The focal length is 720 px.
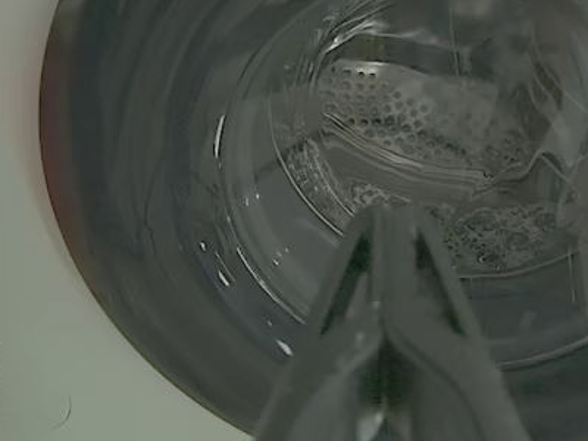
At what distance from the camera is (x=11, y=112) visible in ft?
1.508

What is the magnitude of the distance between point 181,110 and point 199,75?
0.025m

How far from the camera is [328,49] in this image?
16.42 inches

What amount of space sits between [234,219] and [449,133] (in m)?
0.152

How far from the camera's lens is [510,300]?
19.87 inches

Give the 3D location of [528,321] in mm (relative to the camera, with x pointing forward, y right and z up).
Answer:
(503, 171, -73)

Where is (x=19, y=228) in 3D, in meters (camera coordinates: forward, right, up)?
(0.507, -0.183, -0.005)

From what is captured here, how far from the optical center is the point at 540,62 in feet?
1.293

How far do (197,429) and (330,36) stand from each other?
1.125 feet

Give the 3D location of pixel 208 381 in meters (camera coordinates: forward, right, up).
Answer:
(0.523, -0.059, -0.115)

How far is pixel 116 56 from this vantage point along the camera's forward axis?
1.317 feet

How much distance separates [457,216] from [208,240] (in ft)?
0.558

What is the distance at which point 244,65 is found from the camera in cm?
41.5

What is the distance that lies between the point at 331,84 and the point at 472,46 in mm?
89

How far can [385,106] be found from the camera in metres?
0.452

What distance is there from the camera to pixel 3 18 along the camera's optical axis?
0.430 metres

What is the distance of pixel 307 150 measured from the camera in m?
0.471
